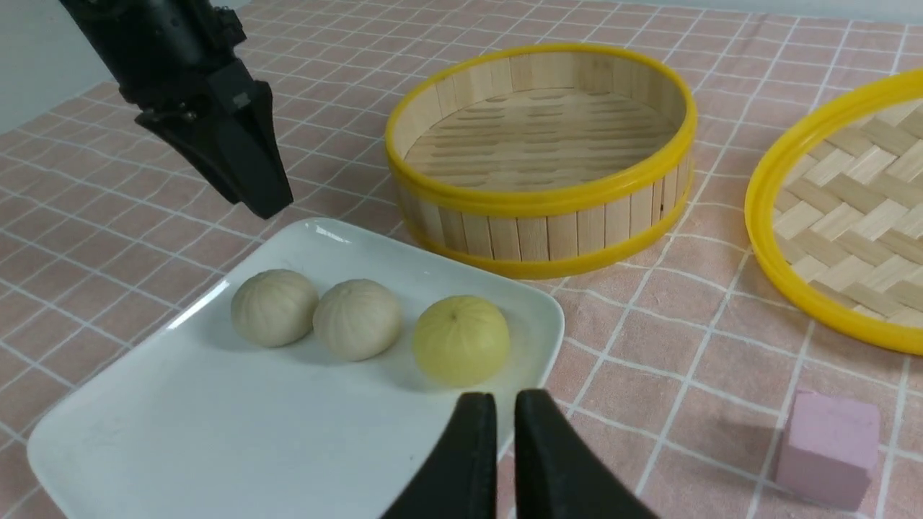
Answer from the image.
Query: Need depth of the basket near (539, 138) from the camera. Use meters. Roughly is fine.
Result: around 0.53 m
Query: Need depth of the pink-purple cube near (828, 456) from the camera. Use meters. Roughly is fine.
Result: around 0.28 m
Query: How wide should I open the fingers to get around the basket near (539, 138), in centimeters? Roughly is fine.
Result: around 20 cm
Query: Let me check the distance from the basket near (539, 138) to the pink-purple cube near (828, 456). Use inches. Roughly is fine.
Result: around 13 in
